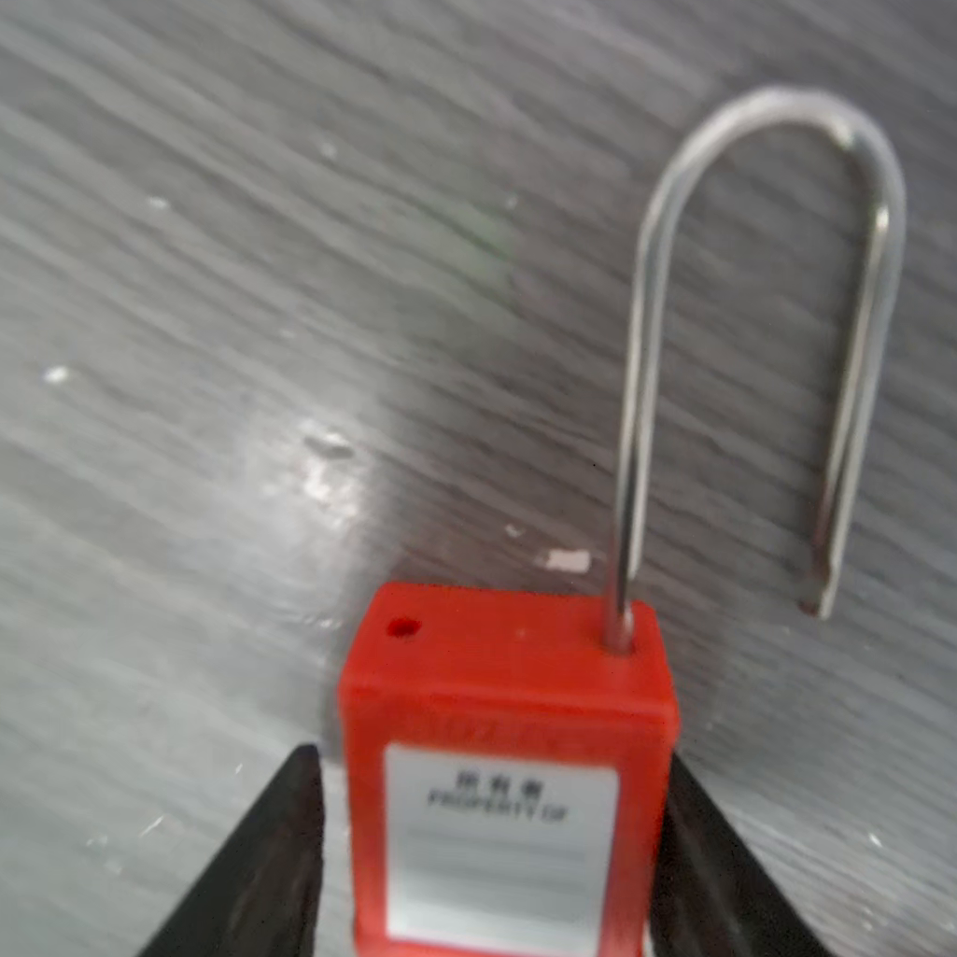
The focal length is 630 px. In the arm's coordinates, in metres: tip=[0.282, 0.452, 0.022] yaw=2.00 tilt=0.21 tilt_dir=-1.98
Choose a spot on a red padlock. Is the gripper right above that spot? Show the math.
Red padlock: at (510, 721)
Spot straight below the gripper: (479, 775)
Error right in the picture ≈ 0.006 m
Error up in the picture ≈ 0.026 m
Picture right, in the arm's axes = (cos(yaw), sin(yaw)) = (cos(2.00), sin(2.00)) = (-0.416, 0.909)
Picture up, in the arm's axes = (-sin(yaw), cos(yaw)) = (-0.909, -0.416)
Move = error right · picture right + error up · picture up = 0.006 · (-0.416, 0.909) + 0.026 · (-0.909, -0.416) = (-0.026, -0.005) m
Target = tip + move = (0.282, 0.452) + (-0.026, -0.005) = (0.256, 0.447) m
Distance to move = √((-0.026)² + (-0.005)²) = 0.026 m
Lined up (within 0.02 m)? 0.026 ≥ 0.02, so no
